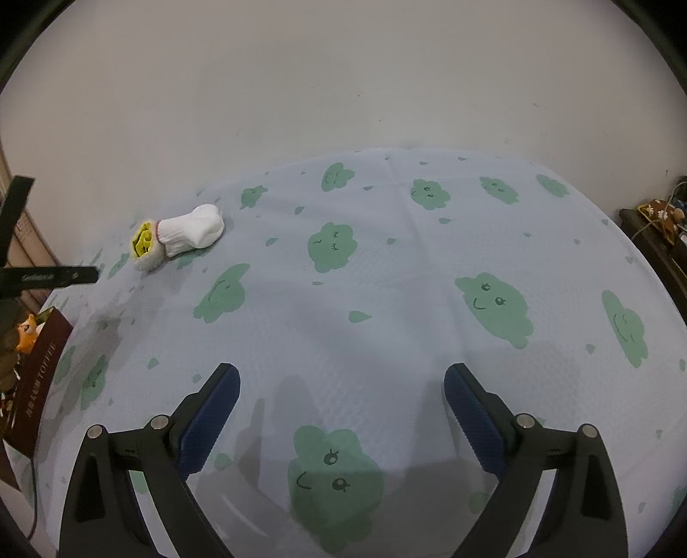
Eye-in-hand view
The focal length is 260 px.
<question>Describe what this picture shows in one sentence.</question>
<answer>A gripper's two dark jaws reach over a bed covered in a pale sheet printed with smiling green shapes, with a bundled white cloth item near the far left and part of another gripper over a dark red box at the left edge.</answer>
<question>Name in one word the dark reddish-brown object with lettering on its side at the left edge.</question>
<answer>Box</answer>
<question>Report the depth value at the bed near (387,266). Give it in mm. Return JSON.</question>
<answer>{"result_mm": 193}</answer>
